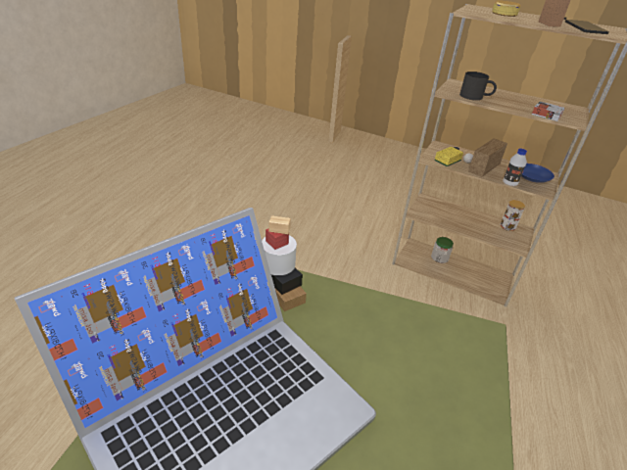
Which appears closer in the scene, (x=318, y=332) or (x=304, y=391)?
(x=304, y=391)

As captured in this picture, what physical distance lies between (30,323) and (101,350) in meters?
0.083

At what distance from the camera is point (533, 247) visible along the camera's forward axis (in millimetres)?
1731

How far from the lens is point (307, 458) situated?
0.524 meters

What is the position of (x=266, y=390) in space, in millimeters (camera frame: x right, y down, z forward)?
(-62, 208, 593)

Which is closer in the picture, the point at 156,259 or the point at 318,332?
the point at 156,259

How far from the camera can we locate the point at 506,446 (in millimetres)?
566

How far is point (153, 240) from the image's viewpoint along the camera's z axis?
212.6 cm

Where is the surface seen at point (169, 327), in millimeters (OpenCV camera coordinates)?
(-187, 121, 579)

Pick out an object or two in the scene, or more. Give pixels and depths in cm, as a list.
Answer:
- laptop (190,359): 60.1 cm
- block (279,224): 68.3 cm
- cylinder (281,258): 69.8 cm

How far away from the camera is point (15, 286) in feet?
5.982

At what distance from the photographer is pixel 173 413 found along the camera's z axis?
0.556m

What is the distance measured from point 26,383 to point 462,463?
148.6 centimetres

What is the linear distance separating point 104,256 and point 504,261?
189.5cm

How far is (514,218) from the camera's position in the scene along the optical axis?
1863mm

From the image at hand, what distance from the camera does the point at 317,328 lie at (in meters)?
0.701

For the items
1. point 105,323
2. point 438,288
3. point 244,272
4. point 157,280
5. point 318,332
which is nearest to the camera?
point 105,323

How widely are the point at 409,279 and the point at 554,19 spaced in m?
1.134
